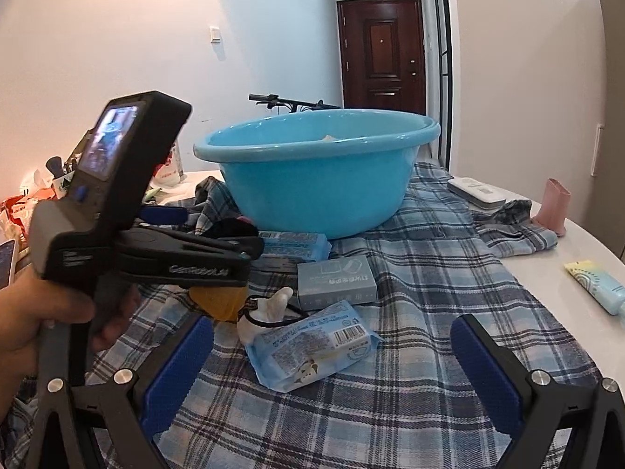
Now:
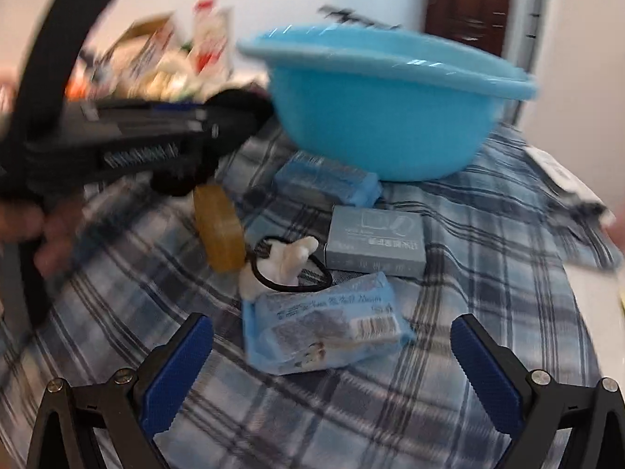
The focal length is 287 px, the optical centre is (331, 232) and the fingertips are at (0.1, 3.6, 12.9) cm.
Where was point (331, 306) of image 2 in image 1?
[312, 327]
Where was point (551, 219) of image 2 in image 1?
[480, 229]
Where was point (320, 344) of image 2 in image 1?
[311, 360]
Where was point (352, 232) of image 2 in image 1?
[316, 279]
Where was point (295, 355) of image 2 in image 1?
[294, 370]
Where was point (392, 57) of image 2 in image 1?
[318, 142]
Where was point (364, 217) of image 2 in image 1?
[323, 267]
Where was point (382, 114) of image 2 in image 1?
[322, 187]
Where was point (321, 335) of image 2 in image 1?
[310, 353]
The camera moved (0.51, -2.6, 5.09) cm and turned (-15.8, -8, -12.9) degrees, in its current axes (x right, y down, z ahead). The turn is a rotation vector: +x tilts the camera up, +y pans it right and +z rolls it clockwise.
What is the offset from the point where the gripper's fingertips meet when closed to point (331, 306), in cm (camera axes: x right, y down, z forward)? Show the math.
Same point in image 1: (312, 327)
Lens distortion: small
Without the rotation = (312, 327) rotated by (15.8, 8, 12.9) degrees = (341, 243)
Parallax in y = 243 − 306 = -63 px
Pixels from centre = 243 − 232 = 11 px
Depth = (focal length × move down − pixels from centre × move ahead) ÷ parallax = (287 × (-2.6) − 11 × 5.09) ÷ (-63) = (-746.2 − 55.99) ÷ (-63) = -802.19 ÷ (-63) = 12.7 cm
Right of the camera = (x − centre x) × depth ÷ focal length = (331 − 331) × 12.7 ÷ 287 = 0.0 cm
Down from the camera = (y − centre y) × depth ÷ focal length = (306 − 232) × 12.7 ÷ 287 = 3.3 cm
From the fingertips = (right, down, depth) − fingertips = (0.0, 3.3, 12.7) − (0.1, 3.6, 12.9) = (-0.1, -0.3, -0.2) cm
Between the fingers? yes
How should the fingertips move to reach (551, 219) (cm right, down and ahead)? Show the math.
Same point in image 1: (480, 229)
Lens distortion: too large to triangulate
Estimated depth ≈ 21.8 cm
Right of the camera ≈ 21.4 cm
Down from the camera ≈ -1.3 cm
From the fingertips = (right, down, depth) − fingertips = (21.4, -1.3, 21.8) − (0.1, 3.6, 12.9) = (21.3, -4.9, 8.9) cm
Between the fingers? no
